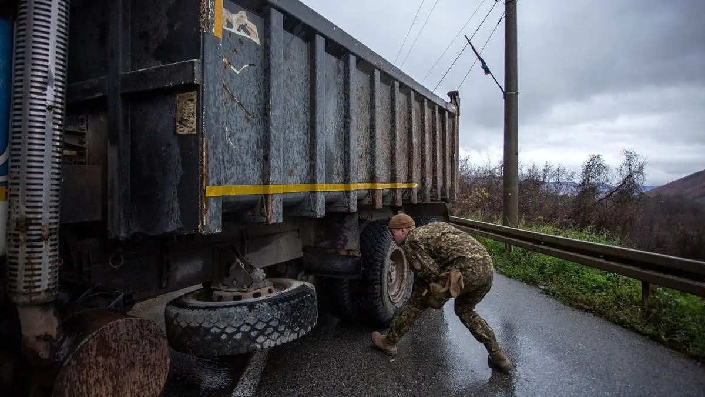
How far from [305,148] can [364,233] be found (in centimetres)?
167

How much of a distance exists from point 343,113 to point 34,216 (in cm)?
215

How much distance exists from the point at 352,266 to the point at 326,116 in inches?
55.2

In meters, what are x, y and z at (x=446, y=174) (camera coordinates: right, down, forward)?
(1.34, -0.33, 5.81)

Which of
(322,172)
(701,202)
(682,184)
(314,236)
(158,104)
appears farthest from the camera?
(682,184)

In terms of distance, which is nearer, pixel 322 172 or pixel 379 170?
pixel 322 172

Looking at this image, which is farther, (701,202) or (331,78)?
(701,202)

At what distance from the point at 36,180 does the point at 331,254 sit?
238 cm

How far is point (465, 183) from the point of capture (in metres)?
15.8

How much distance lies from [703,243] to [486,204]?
6922mm

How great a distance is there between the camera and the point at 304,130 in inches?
106

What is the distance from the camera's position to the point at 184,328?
2.17 m

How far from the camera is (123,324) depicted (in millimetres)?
1743

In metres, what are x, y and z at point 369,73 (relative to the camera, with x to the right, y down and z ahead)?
(0.15, -1.11, 3.62)

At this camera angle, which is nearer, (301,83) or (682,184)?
(301,83)

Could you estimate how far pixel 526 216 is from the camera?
12172 mm

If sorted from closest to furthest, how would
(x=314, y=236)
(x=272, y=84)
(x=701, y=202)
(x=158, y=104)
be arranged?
(x=158, y=104) < (x=272, y=84) < (x=314, y=236) < (x=701, y=202)

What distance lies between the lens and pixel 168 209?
1.92 meters

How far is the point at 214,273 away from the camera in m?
2.65

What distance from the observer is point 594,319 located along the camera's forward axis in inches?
172

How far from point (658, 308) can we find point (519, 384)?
212cm

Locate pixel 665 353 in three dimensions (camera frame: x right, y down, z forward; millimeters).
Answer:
(2644, 1304, 3438)

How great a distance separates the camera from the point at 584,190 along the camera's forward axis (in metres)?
11.8
